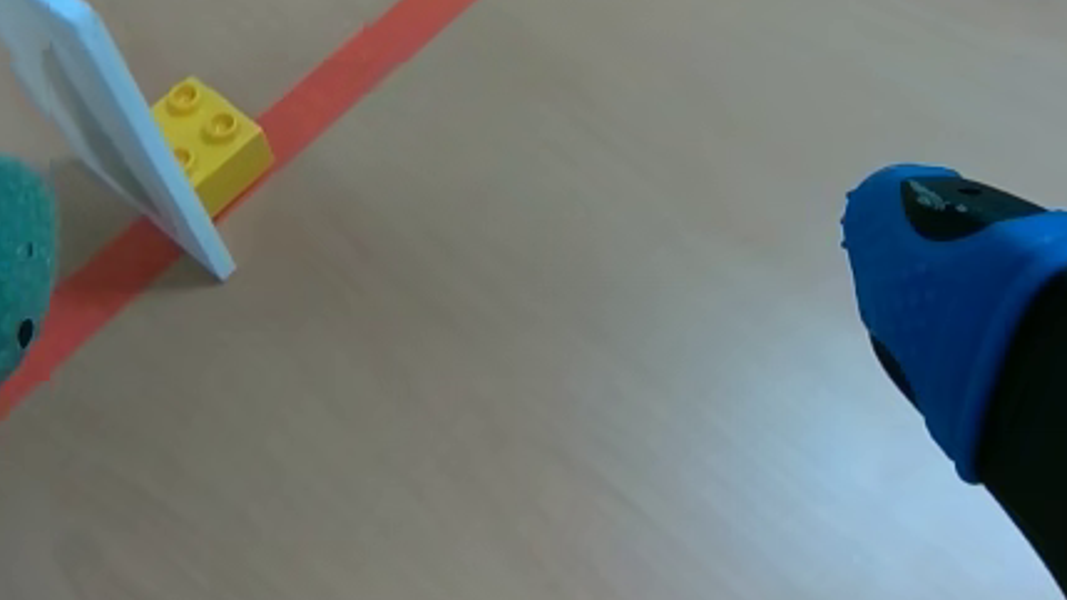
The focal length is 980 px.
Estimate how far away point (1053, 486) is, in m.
0.084
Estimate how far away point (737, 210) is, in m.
0.301
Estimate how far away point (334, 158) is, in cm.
31.1
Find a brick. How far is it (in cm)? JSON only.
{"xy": [210, 140], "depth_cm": 28.9}
